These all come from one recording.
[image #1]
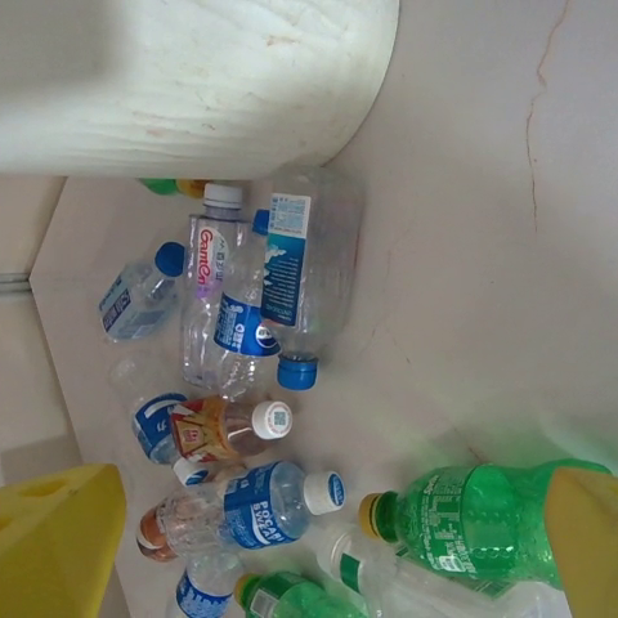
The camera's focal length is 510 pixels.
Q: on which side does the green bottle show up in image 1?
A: right
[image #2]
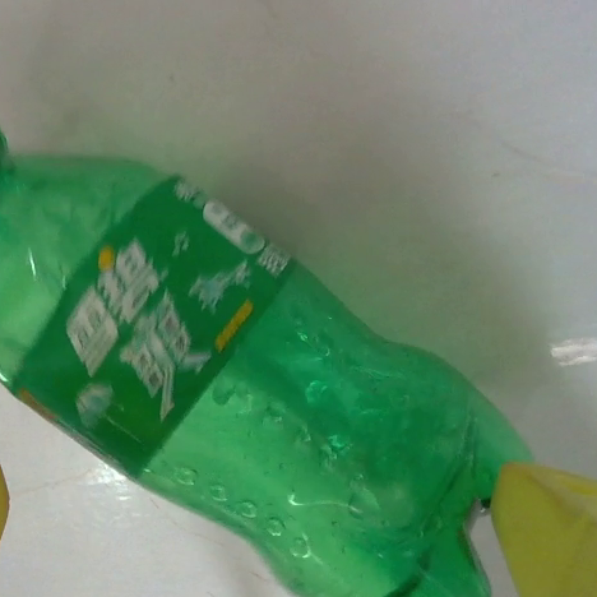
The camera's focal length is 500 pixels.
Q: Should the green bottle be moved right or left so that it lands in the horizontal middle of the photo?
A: right
